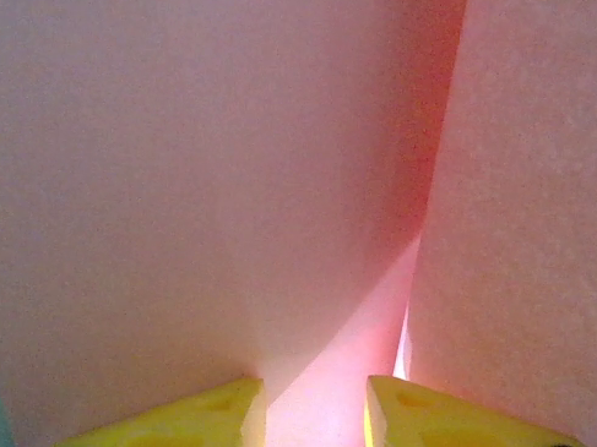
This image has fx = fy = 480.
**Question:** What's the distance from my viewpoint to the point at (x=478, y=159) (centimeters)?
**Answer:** Approx. 7.1 cm

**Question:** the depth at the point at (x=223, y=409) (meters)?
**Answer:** Approx. 0.077 m

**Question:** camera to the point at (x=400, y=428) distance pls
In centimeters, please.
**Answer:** Approx. 7.0 cm

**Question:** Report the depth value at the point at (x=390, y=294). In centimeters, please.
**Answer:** Approx. 10.0 cm

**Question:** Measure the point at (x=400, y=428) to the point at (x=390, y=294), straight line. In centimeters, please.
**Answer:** Approx. 3.4 cm

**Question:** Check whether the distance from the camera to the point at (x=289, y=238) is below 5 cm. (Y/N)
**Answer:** N

